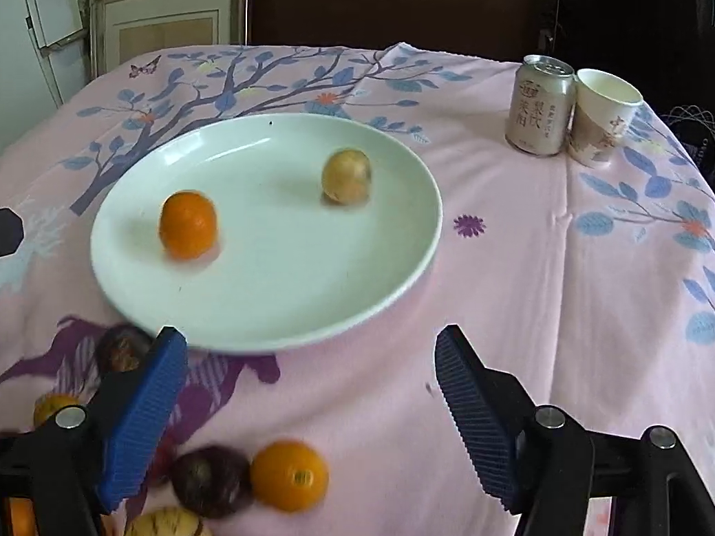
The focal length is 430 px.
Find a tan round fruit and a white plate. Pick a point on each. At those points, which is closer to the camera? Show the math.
Tan round fruit: at (345, 175), depth ≈ 32.4 cm
White plate: at (380, 278), depth ≈ 26.7 cm
Compare the depths: 26.7 < 32.4
Closer to the camera: white plate
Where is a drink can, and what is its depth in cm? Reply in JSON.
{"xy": [538, 106], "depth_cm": 35.3}
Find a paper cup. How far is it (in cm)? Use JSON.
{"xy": [603, 126], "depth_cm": 32.7}
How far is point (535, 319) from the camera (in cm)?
24.5
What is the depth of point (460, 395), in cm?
9.3
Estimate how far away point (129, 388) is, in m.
0.08
